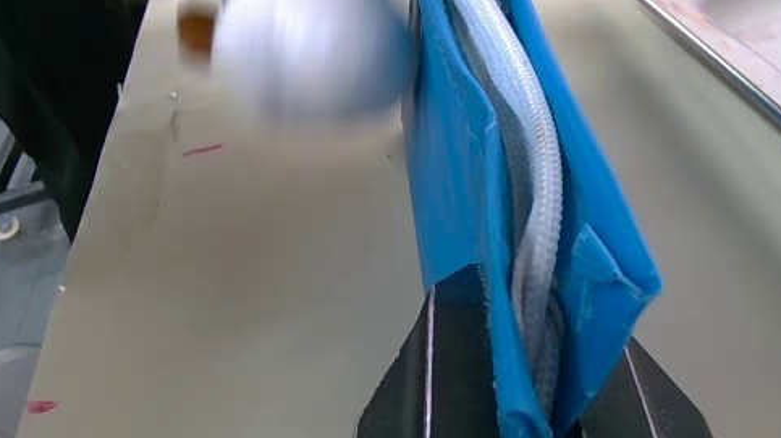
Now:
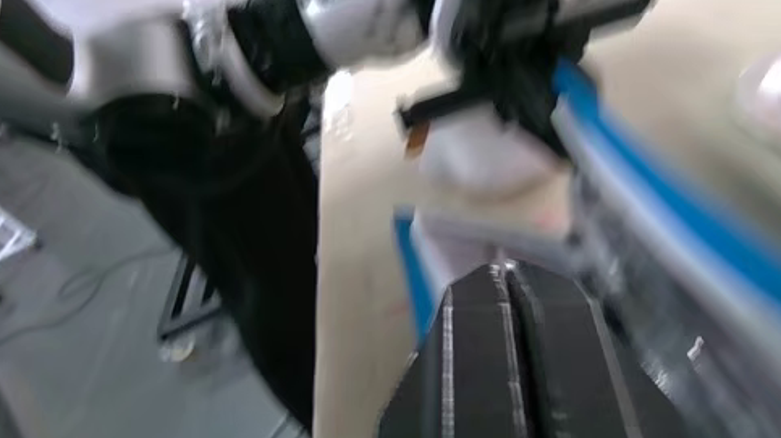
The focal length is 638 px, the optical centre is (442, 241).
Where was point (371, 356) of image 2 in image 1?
[154, 200]
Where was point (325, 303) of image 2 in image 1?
[114, 138]
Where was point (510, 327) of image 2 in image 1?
on the gripper
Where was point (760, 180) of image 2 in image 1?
[631, 51]
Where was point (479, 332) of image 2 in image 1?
on the gripper
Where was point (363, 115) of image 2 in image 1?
out of view
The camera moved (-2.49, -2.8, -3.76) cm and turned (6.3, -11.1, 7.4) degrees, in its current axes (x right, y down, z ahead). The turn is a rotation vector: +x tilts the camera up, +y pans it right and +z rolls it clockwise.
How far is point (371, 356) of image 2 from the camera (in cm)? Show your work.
Same point in image 1: (154, 200)
Lens distortion: small
Corrected for the turn = (154, 200) rotated by (-6.3, 11.1, -7.4) degrees = (294, 298)
Disparity in x = 294 - 371 = -77 px
Pixels from centre = 294 - 442 = -148 px
Depth = (focal length * move right - pixels from centre * move ahead) / disparity = (638 * (-2.49) - (-148) * (-3.76)) / (-77) = (-1588.62 - 556.48) / (-77) = -2145.1 / (-77) = 27.9 cm
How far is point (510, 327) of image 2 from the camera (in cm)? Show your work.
Same point in image 1: it moves with the camera, so can't triangulate
Depth by eye ~ 7.1 cm
